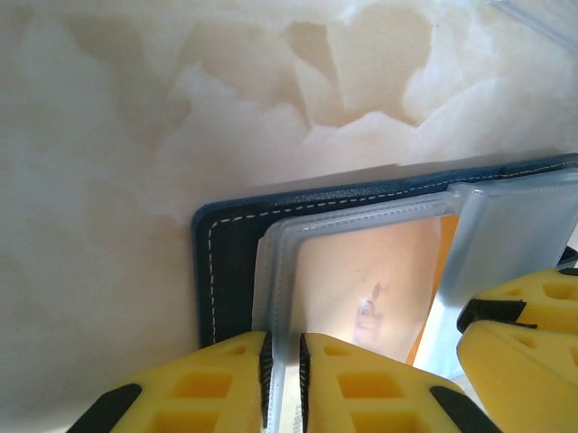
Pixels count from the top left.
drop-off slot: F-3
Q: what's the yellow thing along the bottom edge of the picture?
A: it's the gripper's fingers, yellow with black parts.
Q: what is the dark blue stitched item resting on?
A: it's resting on a beige surface with a blotchy pattern.
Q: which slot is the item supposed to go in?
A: it should go in slot F-3.
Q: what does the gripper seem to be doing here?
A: handling a clear plastic sleeve
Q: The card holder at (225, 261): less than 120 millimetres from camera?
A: yes
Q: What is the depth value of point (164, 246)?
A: 73 millimetres
